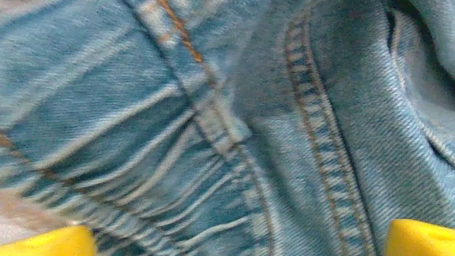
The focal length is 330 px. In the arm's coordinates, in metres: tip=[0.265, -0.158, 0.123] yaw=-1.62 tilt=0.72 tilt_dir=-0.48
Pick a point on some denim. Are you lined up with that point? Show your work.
Denim: pixel (269, 87)
Going straight down, the gripper lands at: (205, 226)
Gap right in the picture ≈ 0.018 m
Gap up in the picture ≈ 0.050 m
Picture right, in the arm's axes = (cos(yaw), sin(yaw)) = (cos(-1.62), sin(-1.62)) = (-0.049, -0.999)
Picture up, in the arm's axes = (-sin(yaw), cos(yaw)) = (0.999, -0.049)
Move = gap right * picture right + gap up * picture up = 0.018 * (-0.049, -0.999) + 0.050 * (0.999, -0.049) = (0.049, -0.020) m
Target = tip + move = (0.265, -0.158) + (0.049, -0.020) = (0.314, -0.178) m
Length of the move = sqrt(0.049^2 + (-0.020)^2) = 0.053 m
Lined up (within 0.02 m)? 0.053 >= 0.02, so no
